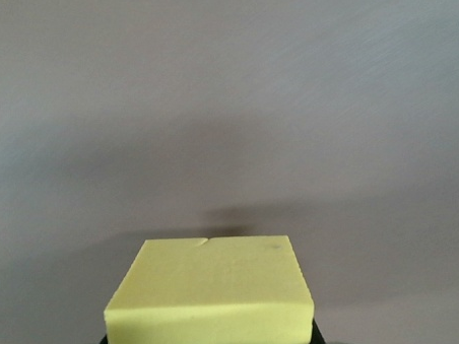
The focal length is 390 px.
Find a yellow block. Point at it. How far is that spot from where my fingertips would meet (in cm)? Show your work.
Where the fingertips would meet: at (217, 319), depth ~ 16.4 cm
Yellow block: at (210, 316), depth ~ 11.5 cm
Ahead = object depth - fingertip depth = 11.5 - 16.4 = -4.9 cm
Right of the fingertips ~ 0.1 cm
Down from the fingertips ~ -1.9 cm
Straight-line distance = sqrt(ahead**2 + right**2 + down**2) = sqrt((-4.9)**2 + 0.1**2 + (-1.9)**2) = 5.3 cm
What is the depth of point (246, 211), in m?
0.208
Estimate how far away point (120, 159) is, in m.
0.202
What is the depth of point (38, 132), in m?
0.198
